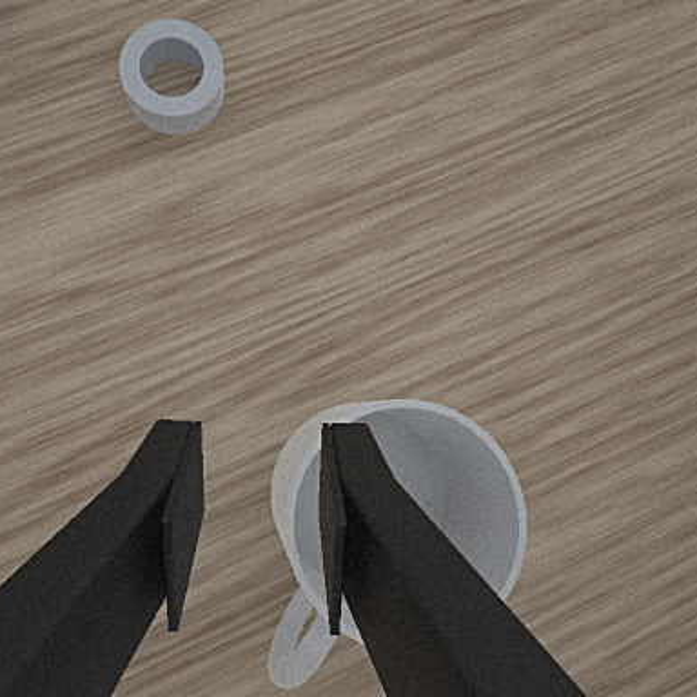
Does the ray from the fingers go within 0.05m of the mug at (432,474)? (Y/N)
N
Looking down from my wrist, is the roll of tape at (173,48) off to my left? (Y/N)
Y
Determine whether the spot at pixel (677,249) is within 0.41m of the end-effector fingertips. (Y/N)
Y
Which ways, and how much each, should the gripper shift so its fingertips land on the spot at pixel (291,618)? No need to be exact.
right: 0.01m, down: 0.13m and forward: 0.08m
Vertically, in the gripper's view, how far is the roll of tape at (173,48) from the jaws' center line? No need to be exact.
up: 0.12m
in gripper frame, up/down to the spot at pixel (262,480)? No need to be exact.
down: 0.08m
